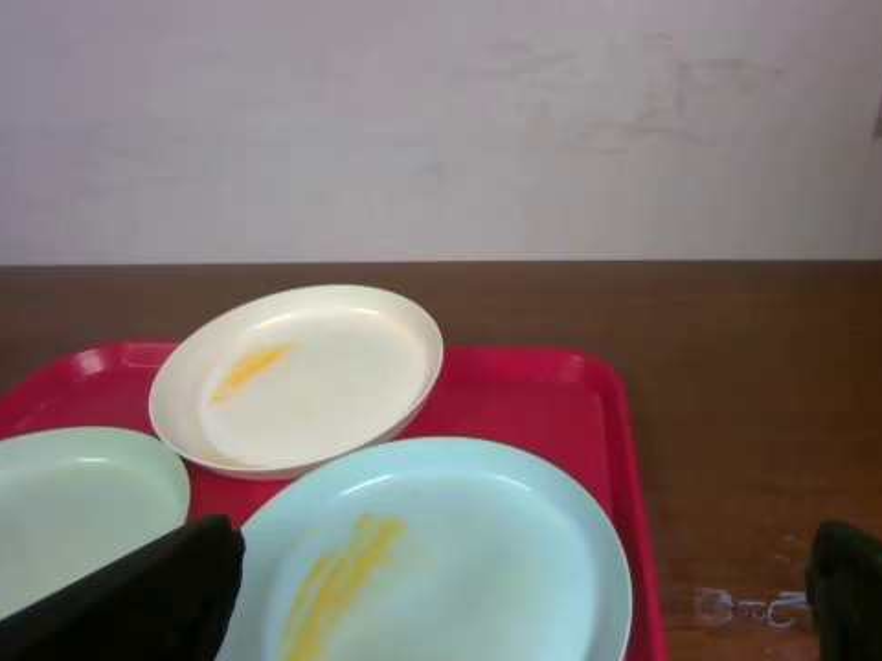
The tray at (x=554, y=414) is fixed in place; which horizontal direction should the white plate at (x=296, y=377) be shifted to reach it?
Right
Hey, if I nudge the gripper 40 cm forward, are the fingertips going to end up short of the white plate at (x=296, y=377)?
No
